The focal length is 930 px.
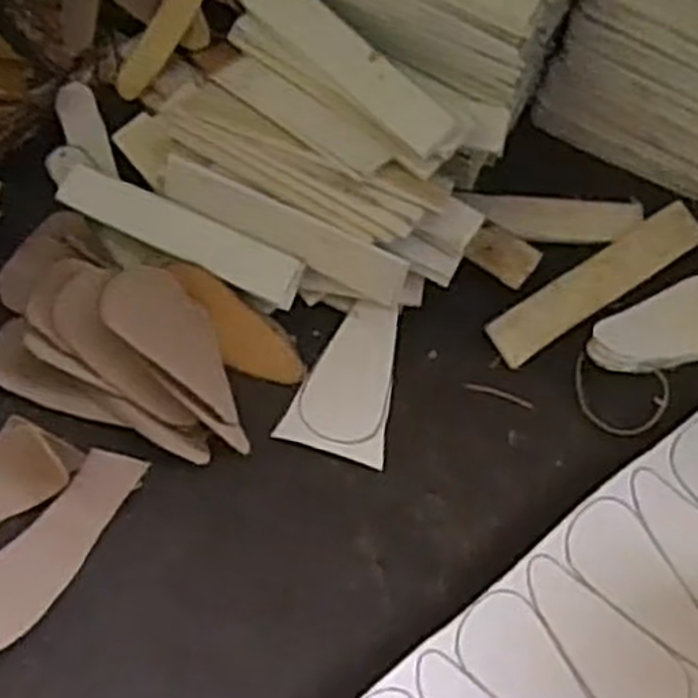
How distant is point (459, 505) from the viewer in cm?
35.6

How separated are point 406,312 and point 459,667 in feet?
0.455

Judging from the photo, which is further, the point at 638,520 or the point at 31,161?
the point at 31,161

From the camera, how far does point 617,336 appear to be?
37.2 centimetres

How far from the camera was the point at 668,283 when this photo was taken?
1.269ft

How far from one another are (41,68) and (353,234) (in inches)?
6.93

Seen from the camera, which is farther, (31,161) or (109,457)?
(31,161)

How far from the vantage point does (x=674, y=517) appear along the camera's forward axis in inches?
13.92

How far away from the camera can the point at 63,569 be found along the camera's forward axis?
1.079ft

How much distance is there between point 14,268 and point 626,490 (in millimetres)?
255

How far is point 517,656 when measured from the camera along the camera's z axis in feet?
1.080

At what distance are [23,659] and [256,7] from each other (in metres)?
0.264

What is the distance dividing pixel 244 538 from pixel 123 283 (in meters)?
0.107

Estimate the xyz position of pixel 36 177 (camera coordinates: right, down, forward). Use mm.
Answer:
(-131, -72, 383)

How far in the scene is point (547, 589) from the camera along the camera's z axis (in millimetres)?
338

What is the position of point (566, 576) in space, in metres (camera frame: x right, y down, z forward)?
(0.079, 0.082, 0.340)

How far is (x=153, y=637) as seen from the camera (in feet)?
1.072

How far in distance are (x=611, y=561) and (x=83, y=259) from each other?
0.762 ft

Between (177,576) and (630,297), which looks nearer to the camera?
(177,576)

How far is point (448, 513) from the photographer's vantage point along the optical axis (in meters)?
0.354

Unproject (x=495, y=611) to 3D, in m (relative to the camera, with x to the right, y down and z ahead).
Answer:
(0.052, 0.093, 0.332)
